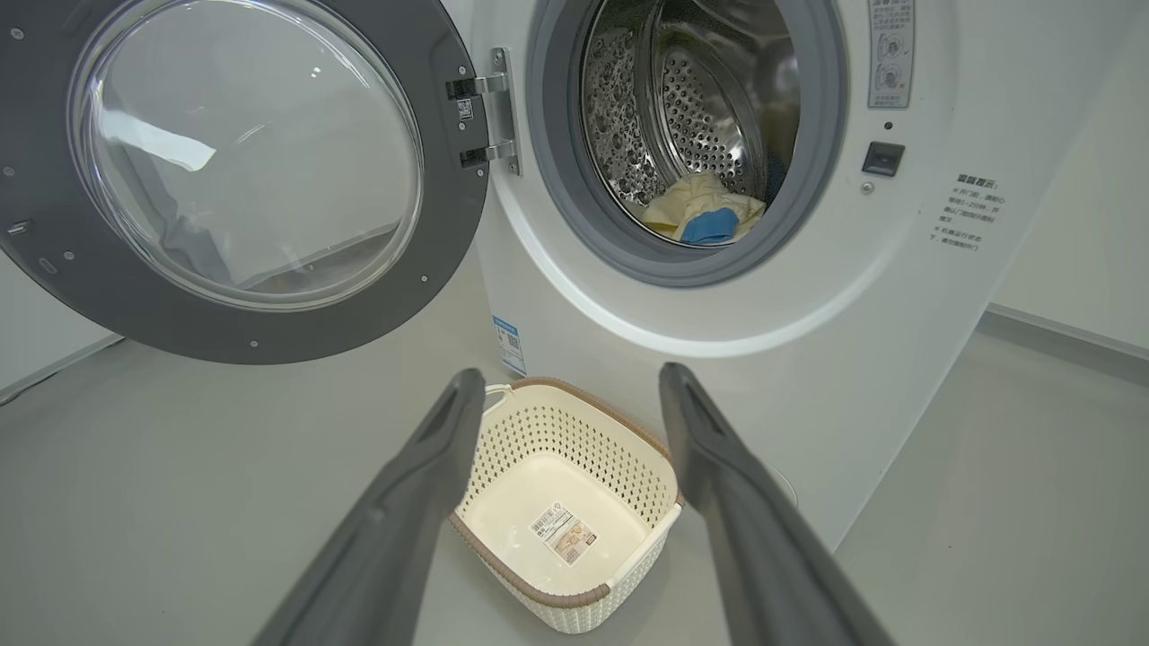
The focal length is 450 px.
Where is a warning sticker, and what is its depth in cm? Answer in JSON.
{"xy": [564, 532], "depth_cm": 57.1}
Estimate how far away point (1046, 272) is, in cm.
71.9
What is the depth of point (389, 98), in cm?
42.5
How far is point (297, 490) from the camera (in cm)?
66.1
